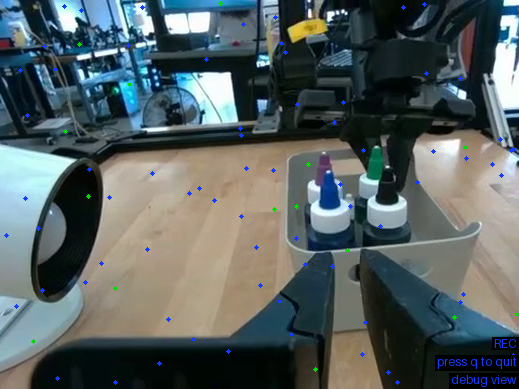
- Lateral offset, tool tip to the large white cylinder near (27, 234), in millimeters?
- 184 mm left
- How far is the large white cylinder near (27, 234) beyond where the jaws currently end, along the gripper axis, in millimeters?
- 95 mm
